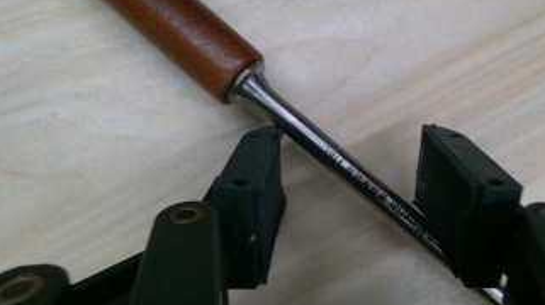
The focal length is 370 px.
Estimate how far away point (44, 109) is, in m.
0.107
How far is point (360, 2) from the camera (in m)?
0.117
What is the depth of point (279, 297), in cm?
10.8
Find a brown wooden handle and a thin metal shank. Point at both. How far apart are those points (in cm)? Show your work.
Brown wooden handle: at (162, 9), depth ≈ 9.9 cm
Thin metal shank: at (250, 88), depth ≈ 8.9 cm
Offset in the image plane ≈ 3.5 cm
Depth offset = 9.9 − 8.9 = 1.0 cm
Distance = √(offset in the image plane² + depth offset²) = √(3.5² + 1.0²) = 3.6 cm
